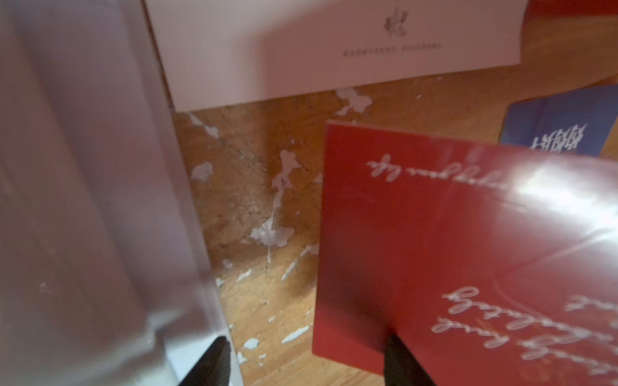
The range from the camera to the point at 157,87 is 6.4 centimetres.
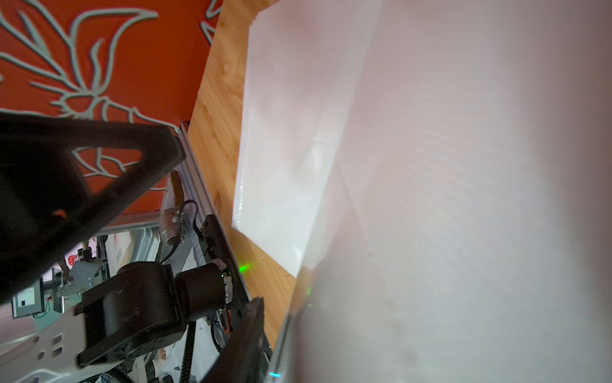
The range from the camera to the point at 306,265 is 20.4 centimetres.
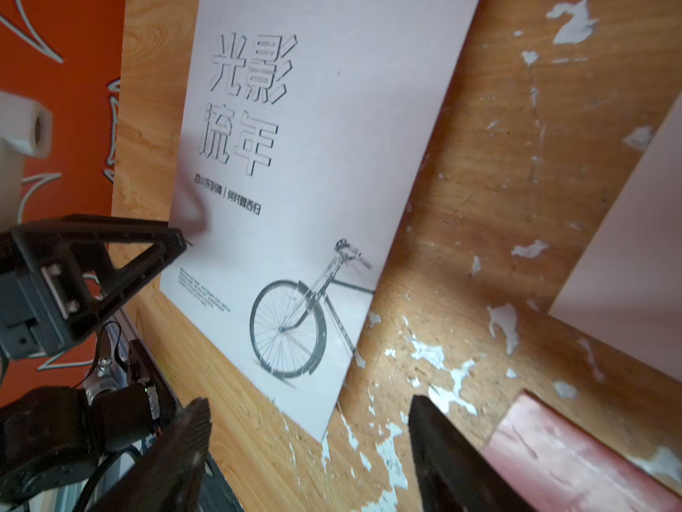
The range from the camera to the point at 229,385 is 25.4 centimetres.
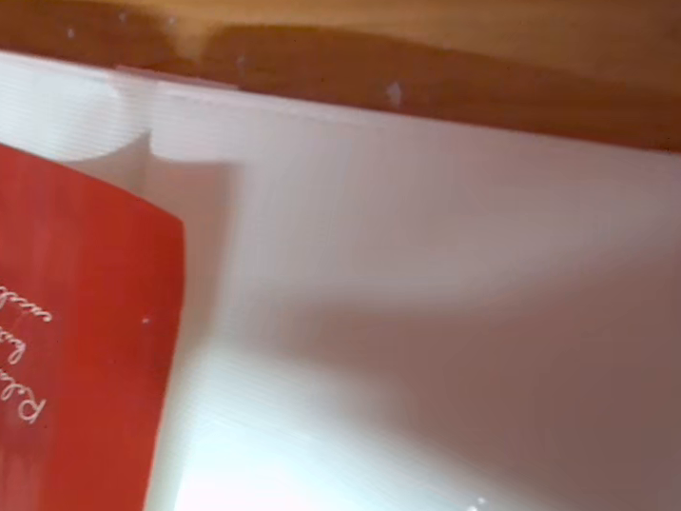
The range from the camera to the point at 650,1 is 11.9 centimetres.
